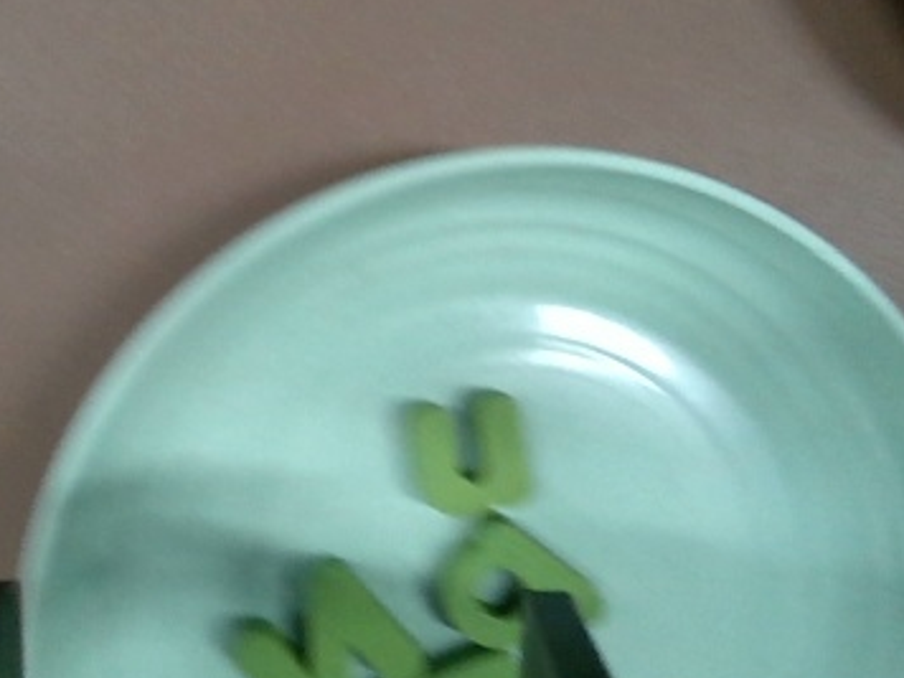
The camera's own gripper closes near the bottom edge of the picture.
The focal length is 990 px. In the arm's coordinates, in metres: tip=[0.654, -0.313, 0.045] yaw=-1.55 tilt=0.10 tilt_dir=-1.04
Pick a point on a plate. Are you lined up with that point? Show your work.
Plate: at (757, 465)
Spot straight below the gripper: (266, 561)
Offset right in the picture ~ 0.107 m
Offset up in the picture ~ 0.017 m
Picture right, in the arm's axes = (cos(yaw), sin(yaw)) = (cos(-1.55), sin(-1.55)) = (0.021, -1.000)
Picture up, in the arm's axes = (-sin(yaw), cos(yaw)) = (1.000, 0.021)
Move = offset right * picture right + offset up * picture up = 0.107 * (0.021, -1.000) + 0.017 * (1.000, 0.021) = (0.019, -0.107) m
Goal = tip + move = (0.654, -0.313) + (0.019, -0.107) = (0.673, -0.420) m
Distance to move = sqrt(0.019**2 + (-0.107)**2) = 0.109 m
Lined up (within 0.02 m)? 0.109 >= 0.02, so no
